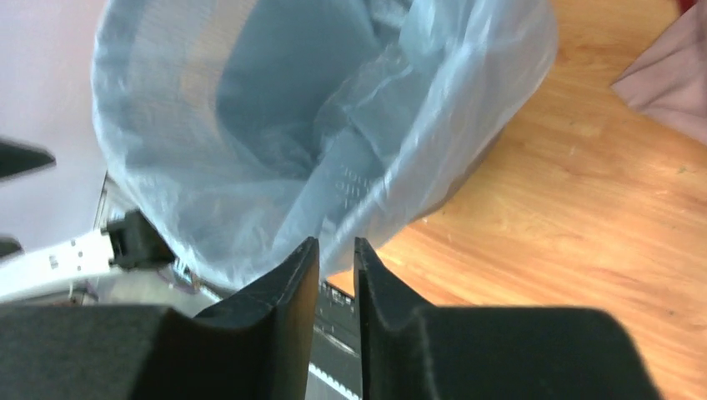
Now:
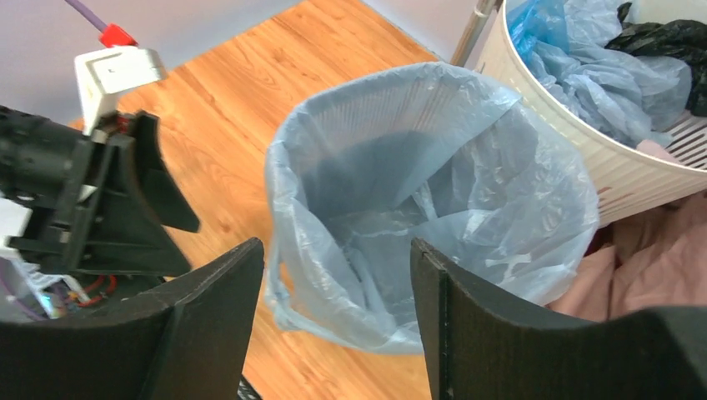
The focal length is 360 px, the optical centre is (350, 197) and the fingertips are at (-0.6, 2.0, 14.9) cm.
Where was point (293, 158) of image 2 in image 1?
[136, 111]
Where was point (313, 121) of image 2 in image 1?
[137, 47]
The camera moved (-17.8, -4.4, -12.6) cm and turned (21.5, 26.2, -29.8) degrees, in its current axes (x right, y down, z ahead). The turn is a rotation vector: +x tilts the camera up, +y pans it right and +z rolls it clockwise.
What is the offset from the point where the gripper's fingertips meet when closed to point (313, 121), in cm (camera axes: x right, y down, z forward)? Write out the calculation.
Match in image 1: (137, 47)
Lens distortion: small
Corrected for the turn = (137, 47) rotated by (-21.5, -26.2, 29.8) degrees = (4, 9)
Parallax in x = 4 - 313 = -309 px
Pixels from centre = 4 - 350 = -346 px
Depth = (focal length · move right - pixels from centre · move ahead) / parallax = (360 · (-17.8) - (-346) · (-12.6)) / (-309) = (-6408 - 4359.6) / (-309) = -10767.6 / (-309) = 34.8 cm
Right of the camera = (x - centre x) · depth / focal length = (313 - 350) · 34.8 / 360 = -3.6 cm
Down from the camera = (y - centre y) · depth / focal length = (121 - 197) · 34.8 / 360 = -7.3 cm
Offset = (right, down, depth) - fingertips = (-3.6, -7.3, 34.8) - (-0.6, 2.0, 14.9) = (-3.0, -9.3, 19.9) cm
Between the fingers? no
